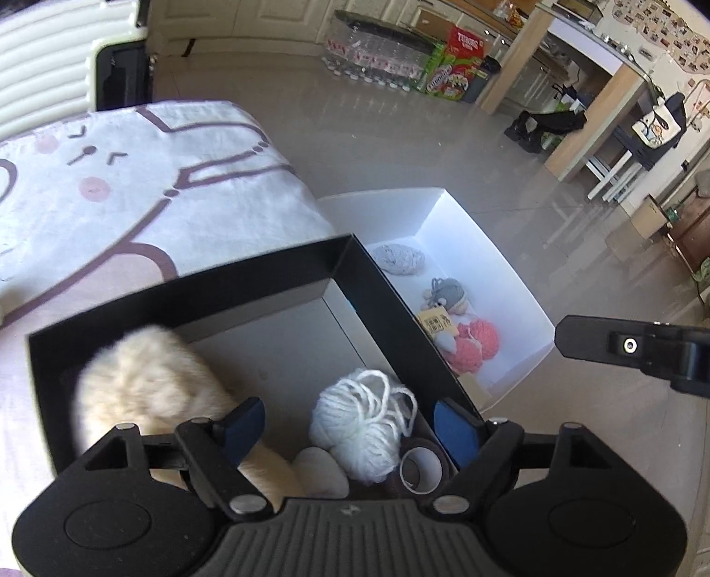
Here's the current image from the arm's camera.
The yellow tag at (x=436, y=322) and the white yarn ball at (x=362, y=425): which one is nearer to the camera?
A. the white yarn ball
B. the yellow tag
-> A
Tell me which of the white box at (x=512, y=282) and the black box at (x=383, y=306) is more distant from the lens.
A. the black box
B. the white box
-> B
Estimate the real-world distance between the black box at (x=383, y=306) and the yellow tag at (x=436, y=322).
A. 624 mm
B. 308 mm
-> B
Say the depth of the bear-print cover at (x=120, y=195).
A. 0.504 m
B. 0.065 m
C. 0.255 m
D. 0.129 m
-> C
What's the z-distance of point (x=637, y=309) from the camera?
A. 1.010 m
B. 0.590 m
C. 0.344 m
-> A
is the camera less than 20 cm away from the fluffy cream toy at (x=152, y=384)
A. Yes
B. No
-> A
